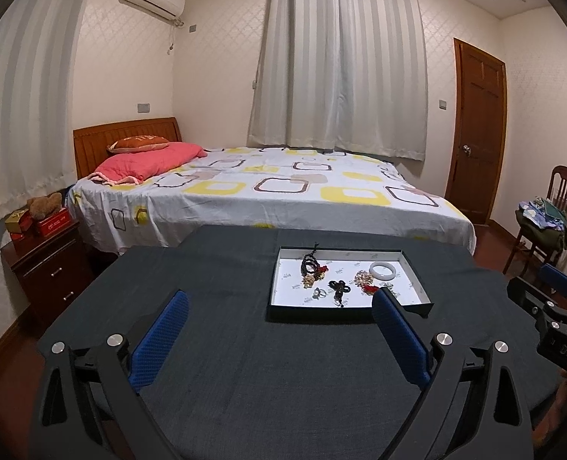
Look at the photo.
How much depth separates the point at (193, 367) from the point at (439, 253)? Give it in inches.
Approximately 13.0 in
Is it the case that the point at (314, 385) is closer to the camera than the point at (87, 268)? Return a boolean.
True
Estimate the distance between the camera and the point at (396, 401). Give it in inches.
Approximately 9.4 in
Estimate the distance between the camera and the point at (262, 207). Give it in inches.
Approximately 31.8 in
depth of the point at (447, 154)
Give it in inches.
Approximately 72.6 in
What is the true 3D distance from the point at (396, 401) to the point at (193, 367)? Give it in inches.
Approximately 12.2 in
